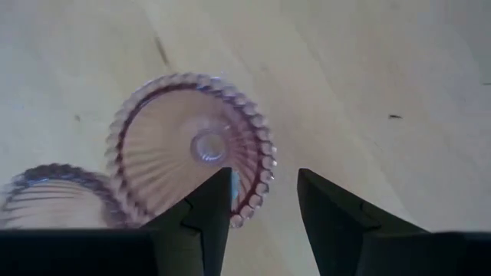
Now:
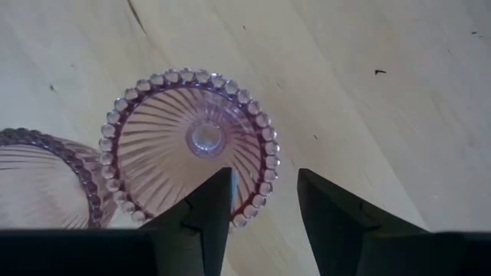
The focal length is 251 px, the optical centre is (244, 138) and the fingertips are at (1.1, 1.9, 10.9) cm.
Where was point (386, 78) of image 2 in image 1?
[399, 122]
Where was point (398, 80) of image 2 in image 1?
[411, 124]
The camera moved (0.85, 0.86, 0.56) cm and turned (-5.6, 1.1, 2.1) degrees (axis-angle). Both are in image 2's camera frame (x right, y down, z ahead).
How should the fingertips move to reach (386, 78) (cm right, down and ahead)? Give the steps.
In image 1: (399, 122)
Lens distortion: small
With the camera's turn undone = (399, 122) rotated by (5.6, -1.1, -2.1) degrees = (393, 92)
Shift in y = 92 - 78 = 14 px
Pixels from centre = 92 - 138 = -46 px
Depth = (focal length * move down - pixels from centre * move ahead) / shift = (251 * 0.86 - (-46) * 0.56) / 14 = (215.86 - (-25.76)) / 14 = 241.62 / 14 = 17.3 cm
Right of the camera = (x - centre x) * depth / focal length = (386 - 244) * 17.3 / 251 = 9.8 cm
Down from the camera = (y - centre y) * depth / focal length = (78 - 138) * 17.3 / 251 = -4.1 cm
From the fingertips = (right, down, depth) - fingertips = (9.8, -4.1, 17.3) - (1.1, 1.9, 10.9) = (8.7, -6.0, 6.4) cm
Between the fingers? no
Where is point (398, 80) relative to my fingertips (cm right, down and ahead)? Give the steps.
In image 1: (411, 124)
Lens distortion: small, but there's too little parallax to triangulate reliably
Estimated depth ≈ 17.1 cm
Right of the camera = (x - centre x) * depth / focal length = (398 - 244) * 17.1 / 251 = 10.5 cm
Down from the camera = (y - centre y) * depth / focal length = (80 - 138) * 17.1 / 251 = -4.0 cm
From the fingertips = (right, down, depth) - fingertips = (10.5, -4.0, 17.1) - (1.1, 1.9, 10.9) = (9.4, -5.9, 6.2) cm
Between the fingers? no
